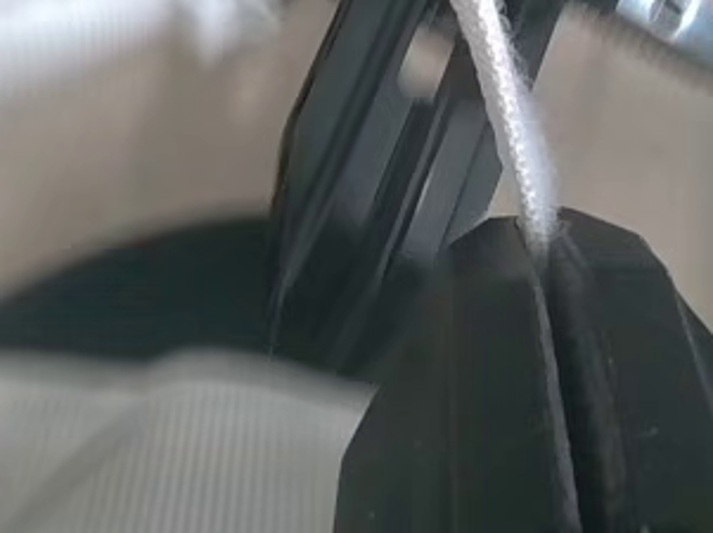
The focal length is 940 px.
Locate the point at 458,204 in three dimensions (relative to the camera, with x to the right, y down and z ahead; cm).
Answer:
(1.6, -1.0, 14.4)

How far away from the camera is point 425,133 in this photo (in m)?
0.143

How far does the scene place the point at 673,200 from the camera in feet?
0.775

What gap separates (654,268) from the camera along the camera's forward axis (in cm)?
7.4

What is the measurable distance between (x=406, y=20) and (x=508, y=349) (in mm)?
87

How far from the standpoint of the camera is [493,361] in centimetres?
6.7

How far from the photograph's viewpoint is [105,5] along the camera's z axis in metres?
0.085

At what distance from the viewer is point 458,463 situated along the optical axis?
62 mm

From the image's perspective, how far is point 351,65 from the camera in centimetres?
14.5

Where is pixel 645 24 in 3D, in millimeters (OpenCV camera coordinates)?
(47, -40, 146)

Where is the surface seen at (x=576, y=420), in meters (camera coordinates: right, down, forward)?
(0.016, 0.011, 0.065)

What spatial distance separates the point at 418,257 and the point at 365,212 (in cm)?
1.1

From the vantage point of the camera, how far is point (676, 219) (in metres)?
0.233

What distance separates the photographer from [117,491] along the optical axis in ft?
0.358
